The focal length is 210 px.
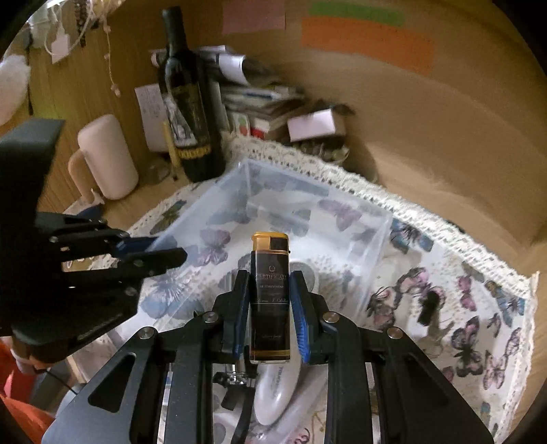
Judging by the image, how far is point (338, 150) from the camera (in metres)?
0.287

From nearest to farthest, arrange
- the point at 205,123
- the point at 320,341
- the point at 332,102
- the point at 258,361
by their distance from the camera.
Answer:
the point at 320,341 < the point at 258,361 < the point at 205,123 < the point at 332,102

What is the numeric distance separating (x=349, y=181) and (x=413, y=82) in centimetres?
18.5

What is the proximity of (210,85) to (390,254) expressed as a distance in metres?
0.329

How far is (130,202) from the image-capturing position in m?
0.318

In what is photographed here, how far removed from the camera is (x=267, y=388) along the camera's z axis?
0.404 feet

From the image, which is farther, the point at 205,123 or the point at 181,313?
the point at 205,123

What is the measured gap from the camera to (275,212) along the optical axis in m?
0.260

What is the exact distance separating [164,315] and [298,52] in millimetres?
415

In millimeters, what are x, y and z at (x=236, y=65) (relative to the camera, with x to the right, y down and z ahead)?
(-42, -213, 218)

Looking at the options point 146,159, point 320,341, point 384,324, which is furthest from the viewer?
point 146,159

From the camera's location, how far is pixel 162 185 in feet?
1.122

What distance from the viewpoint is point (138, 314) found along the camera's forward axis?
0.179 m

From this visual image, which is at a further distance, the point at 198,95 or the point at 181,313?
the point at 198,95

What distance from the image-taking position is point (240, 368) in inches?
5.12

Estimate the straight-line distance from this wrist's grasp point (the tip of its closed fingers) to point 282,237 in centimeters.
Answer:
3.0

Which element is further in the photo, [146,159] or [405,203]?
[146,159]

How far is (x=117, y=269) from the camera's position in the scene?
10.6 centimetres

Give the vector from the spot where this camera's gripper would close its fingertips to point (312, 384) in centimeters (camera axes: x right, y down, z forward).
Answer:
(3.7, 9.7, 0.9)

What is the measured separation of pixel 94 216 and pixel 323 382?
0.412m

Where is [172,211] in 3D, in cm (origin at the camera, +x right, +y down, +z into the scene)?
(-13.8, -2.1, 28.1)

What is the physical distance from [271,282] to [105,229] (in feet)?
0.469

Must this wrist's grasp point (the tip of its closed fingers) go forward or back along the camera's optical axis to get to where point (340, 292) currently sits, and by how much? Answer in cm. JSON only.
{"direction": "forward", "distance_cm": 6.7}

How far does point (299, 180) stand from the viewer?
7.90 inches

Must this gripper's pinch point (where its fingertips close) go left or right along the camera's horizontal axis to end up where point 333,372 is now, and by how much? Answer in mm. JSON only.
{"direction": "right", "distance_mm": 20}

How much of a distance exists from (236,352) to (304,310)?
1.31 inches

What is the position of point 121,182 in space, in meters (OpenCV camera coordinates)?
(-0.263, -0.079, 0.305)
